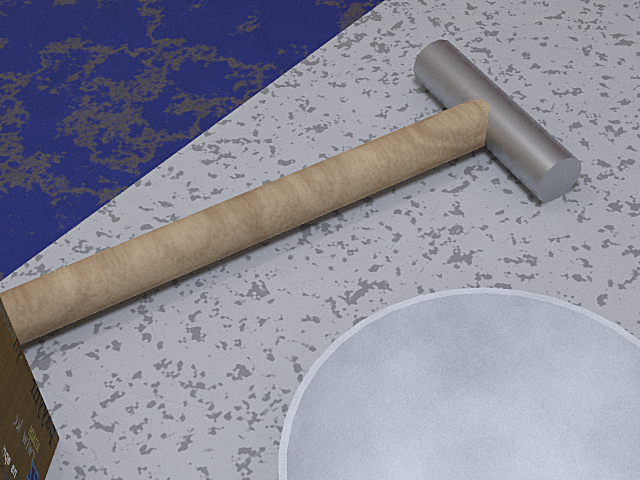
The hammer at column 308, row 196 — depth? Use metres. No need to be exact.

0.49 meters

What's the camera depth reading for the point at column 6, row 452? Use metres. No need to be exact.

0.38 meters

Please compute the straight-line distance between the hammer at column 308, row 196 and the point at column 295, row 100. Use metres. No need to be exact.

0.10 meters

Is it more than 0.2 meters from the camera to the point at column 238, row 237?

yes

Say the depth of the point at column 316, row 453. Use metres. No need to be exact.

0.39 meters

